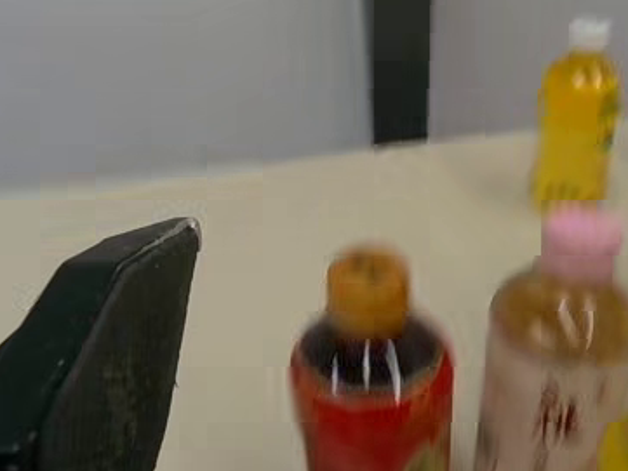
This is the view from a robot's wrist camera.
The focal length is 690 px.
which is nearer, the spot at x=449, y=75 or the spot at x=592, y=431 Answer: the spot at x=592, y=431
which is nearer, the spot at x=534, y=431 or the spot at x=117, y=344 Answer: the spot at x=117, y=344
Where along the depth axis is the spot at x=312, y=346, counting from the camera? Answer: 25.6 cm
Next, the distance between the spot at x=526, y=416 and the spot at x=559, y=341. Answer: 3.8 cm
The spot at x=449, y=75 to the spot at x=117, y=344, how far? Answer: 78.8 cm
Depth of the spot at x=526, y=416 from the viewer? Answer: 27.4 cm
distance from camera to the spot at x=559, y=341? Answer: 25.6 cm
